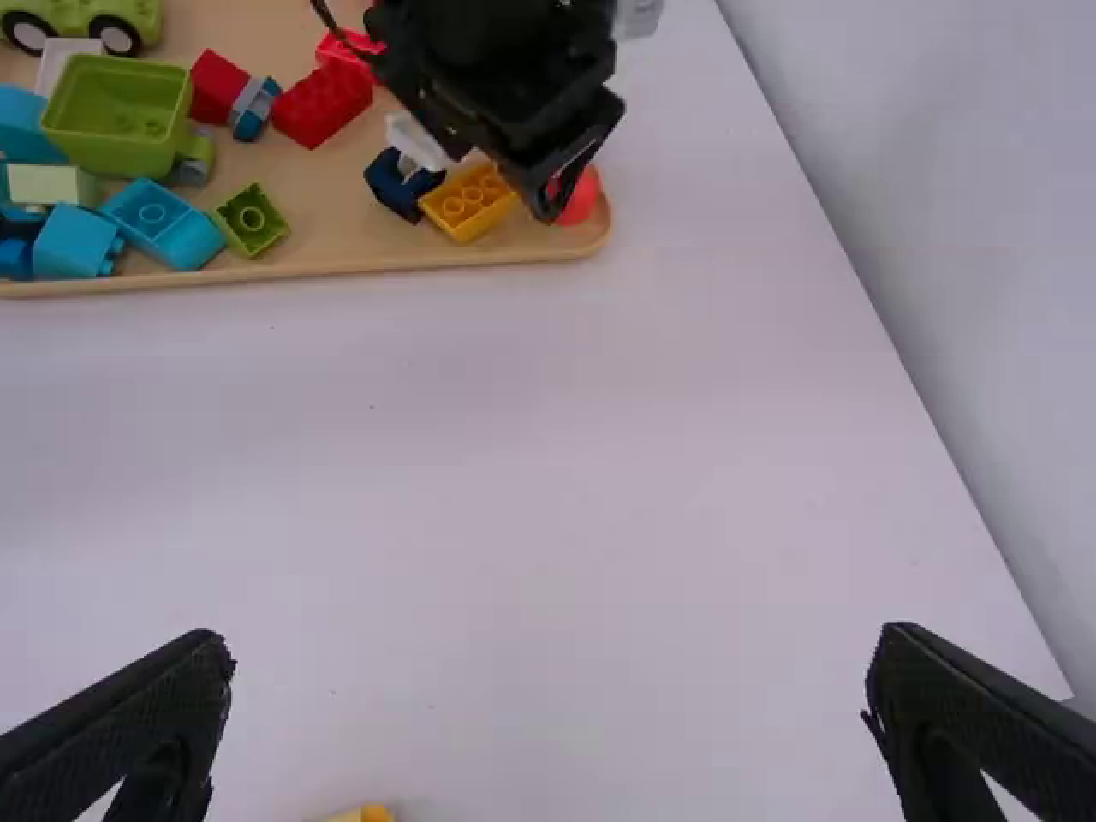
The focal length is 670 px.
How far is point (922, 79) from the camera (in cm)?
44.3
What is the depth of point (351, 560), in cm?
33.0
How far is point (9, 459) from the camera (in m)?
0.321
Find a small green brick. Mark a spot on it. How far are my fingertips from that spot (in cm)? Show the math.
Where the fingertips would meet: pixel (554, 665), depth ≈ 9.5 cm
Small green brick: pixel (252, 221), depth ≈ 39.0 cm
Forward = object depth - fingertip depth = 39.0 - 9.5 = 29.5 cm
Right of the fingertips ≈ -17.4 cm
Down from the fingertips ≈ -15.0 cm
Total distance = √(forward² + right² + down²) = √(29.5² + (-17.4)² + (-15.0)²) = 37.4 cm
